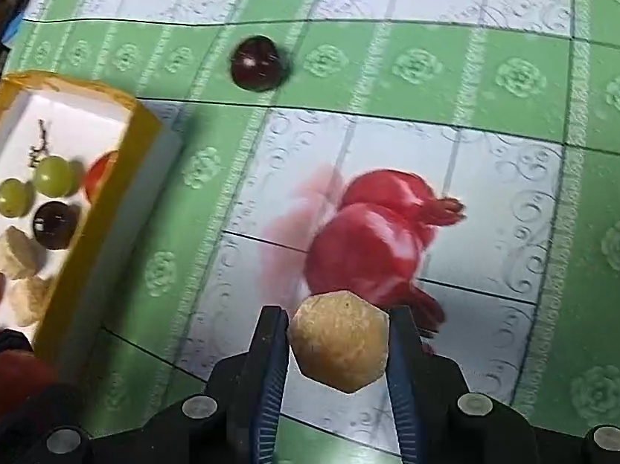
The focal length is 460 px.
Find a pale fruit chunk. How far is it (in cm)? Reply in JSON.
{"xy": [339, 333], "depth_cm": 11.1}
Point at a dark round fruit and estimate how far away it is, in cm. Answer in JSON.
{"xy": [53, 225], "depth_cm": 22.7}
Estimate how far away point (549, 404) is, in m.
0.14
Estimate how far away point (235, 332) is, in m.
0.19
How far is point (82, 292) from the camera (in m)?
0.20
